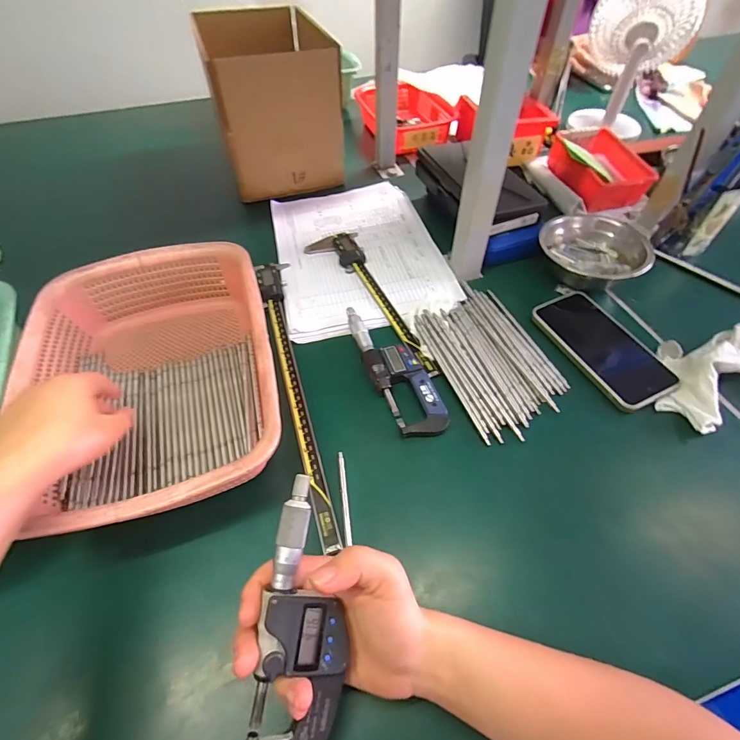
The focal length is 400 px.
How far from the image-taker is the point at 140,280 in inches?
17.91

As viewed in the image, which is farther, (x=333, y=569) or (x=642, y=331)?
(x=642, y=331)

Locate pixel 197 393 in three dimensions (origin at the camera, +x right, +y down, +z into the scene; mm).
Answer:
(-179, 24, 411)

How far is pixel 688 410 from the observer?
383mm

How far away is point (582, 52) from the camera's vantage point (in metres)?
0.81

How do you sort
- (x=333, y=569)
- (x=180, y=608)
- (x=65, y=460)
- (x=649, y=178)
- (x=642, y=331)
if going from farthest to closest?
(x=649, y=178) → (x=642, y=331) → (x=180, y=608) → (x=65, y=460) → (x=333, y=569)

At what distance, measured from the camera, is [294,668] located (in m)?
0.23

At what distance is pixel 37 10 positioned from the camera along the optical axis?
1418 mm

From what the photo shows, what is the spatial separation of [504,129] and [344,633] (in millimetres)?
433

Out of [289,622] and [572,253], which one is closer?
[289,622]

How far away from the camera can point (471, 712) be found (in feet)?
0.77

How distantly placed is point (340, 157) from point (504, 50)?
13.61 inches

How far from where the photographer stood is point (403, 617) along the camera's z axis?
9.15 inches

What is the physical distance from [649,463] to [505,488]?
15.1cm

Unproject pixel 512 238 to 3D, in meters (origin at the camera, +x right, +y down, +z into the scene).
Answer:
(0.184, -0.171, 0.516)

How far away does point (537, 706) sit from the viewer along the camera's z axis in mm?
227

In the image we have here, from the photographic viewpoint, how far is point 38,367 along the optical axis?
1.231 ft

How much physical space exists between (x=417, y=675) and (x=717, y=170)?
1.957 ft

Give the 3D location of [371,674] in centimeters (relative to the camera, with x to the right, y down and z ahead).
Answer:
(0.1, 18.6, 24.2)

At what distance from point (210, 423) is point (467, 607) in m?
0.28

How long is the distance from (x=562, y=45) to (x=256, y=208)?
0.54m

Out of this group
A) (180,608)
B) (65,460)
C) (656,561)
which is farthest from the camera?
(656,561)

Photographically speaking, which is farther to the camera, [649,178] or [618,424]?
[649,178]
